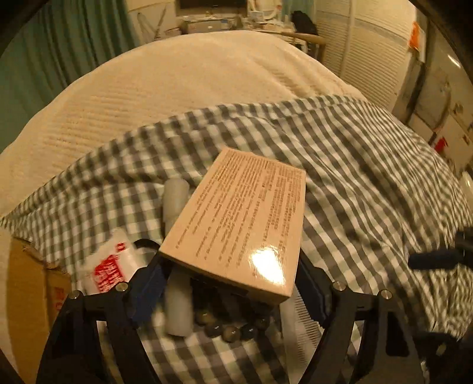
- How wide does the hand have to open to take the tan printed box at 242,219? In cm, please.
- 6.8 centimeters
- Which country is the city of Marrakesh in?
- Morocco
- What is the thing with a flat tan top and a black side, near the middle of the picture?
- It looks like a small box with a tan face and a black side.
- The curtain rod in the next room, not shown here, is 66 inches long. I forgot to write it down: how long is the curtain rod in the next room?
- The curtain rod is 66 inches long.
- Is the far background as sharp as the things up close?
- No, it's a bit blurrier.
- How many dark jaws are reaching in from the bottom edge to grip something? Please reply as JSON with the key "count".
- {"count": 2}
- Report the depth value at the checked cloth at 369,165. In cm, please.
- 16.6 centimeters
